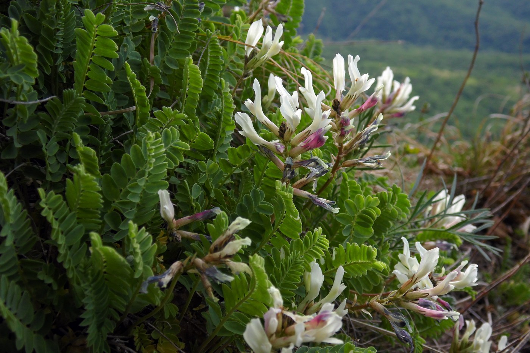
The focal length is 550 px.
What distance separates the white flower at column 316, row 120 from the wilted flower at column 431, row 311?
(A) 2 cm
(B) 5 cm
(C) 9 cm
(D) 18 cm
C
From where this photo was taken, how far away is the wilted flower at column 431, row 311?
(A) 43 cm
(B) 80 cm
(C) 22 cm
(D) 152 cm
C
